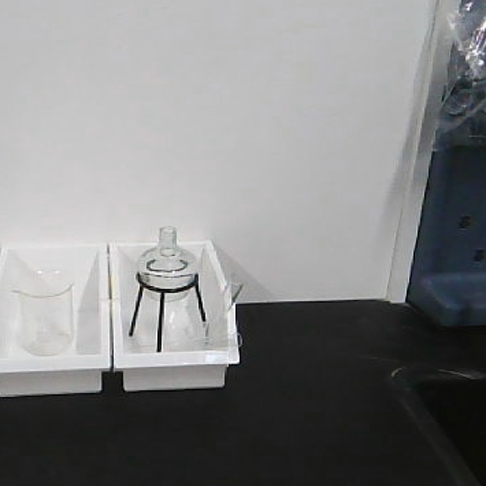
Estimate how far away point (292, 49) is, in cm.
91.5
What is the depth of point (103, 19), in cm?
87.5
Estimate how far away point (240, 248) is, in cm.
102.3
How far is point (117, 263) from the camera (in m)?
0.98
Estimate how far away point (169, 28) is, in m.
0.88
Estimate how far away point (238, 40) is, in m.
0.90
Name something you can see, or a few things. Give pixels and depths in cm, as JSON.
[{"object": "blue-grey pegboard drying rack", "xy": [468, 270], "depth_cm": 104.8}, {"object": "small glass beaker right bin", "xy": [221, 314], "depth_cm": 83.9}]
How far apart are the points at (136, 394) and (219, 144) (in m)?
0.37
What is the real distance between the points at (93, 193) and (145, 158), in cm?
9.2
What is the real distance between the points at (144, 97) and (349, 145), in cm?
30.6
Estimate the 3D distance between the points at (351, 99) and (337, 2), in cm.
13.2
